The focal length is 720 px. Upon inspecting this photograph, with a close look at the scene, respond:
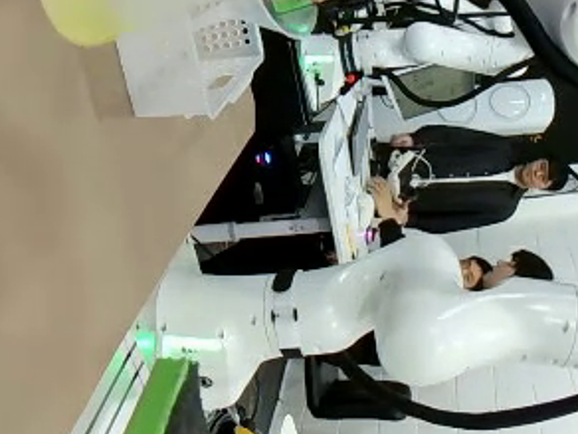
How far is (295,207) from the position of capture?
274.5cm

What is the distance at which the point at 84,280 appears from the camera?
1.702 ft

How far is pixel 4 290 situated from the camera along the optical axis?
421mm

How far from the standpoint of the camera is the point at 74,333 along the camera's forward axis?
0.493 meters

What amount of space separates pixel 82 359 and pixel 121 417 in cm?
33.4

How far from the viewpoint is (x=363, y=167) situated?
8.024ft

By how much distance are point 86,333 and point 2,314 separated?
9.9 centimetres

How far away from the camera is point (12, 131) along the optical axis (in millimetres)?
443

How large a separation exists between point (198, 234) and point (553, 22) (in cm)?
165.5

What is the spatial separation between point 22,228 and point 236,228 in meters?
1.700

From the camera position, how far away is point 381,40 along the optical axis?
190.0 cm

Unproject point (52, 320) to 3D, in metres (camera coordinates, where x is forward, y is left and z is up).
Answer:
(0.471, 0.162, -0.070)

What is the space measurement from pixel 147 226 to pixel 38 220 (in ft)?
0.563

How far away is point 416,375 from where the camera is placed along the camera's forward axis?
0.788 m

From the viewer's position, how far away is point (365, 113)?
2572mm

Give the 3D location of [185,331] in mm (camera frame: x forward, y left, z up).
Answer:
(890, 132, -144)

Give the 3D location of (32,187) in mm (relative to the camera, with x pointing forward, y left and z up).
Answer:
(462, 173, 18)
